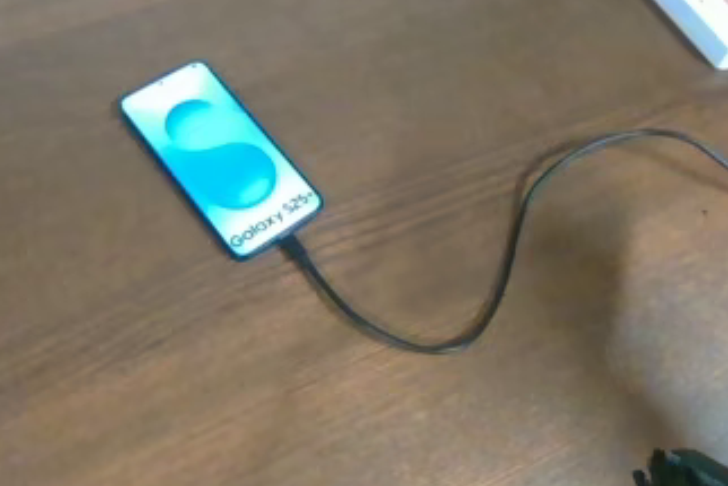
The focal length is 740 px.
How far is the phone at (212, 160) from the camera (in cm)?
55.5
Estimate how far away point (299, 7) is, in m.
0.612
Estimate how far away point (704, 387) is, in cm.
48.9
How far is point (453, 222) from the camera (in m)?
0.529
